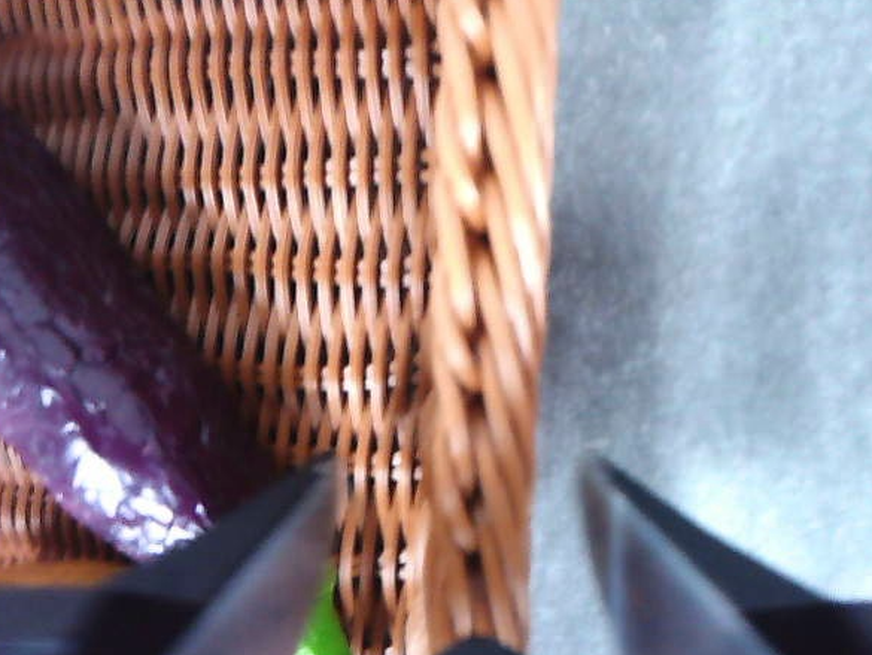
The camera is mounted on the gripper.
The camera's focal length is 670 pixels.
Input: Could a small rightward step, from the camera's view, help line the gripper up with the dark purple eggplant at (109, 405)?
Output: no
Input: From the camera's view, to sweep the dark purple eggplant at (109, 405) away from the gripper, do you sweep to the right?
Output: no
